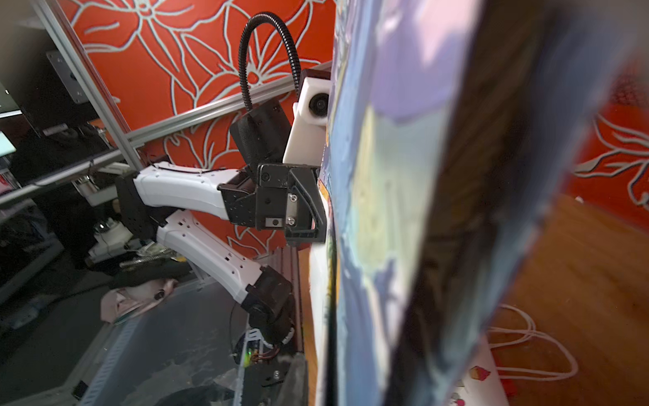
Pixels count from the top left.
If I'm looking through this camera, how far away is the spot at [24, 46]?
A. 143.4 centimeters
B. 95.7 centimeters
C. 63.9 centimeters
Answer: C
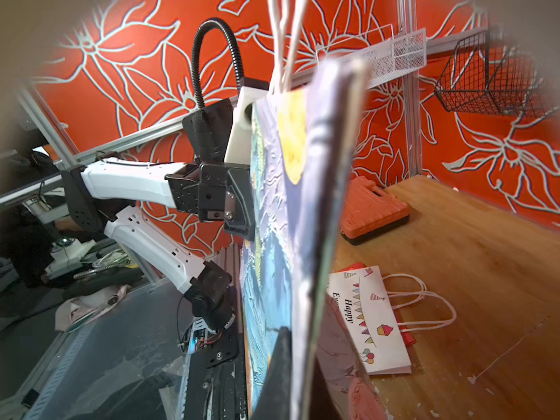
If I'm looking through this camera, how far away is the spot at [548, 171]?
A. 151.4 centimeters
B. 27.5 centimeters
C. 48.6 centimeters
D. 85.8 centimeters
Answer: C
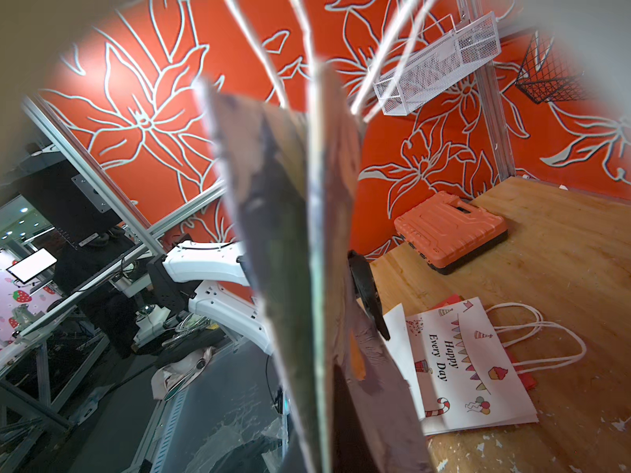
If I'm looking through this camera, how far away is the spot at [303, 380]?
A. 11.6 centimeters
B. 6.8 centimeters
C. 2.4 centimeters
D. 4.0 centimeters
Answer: B
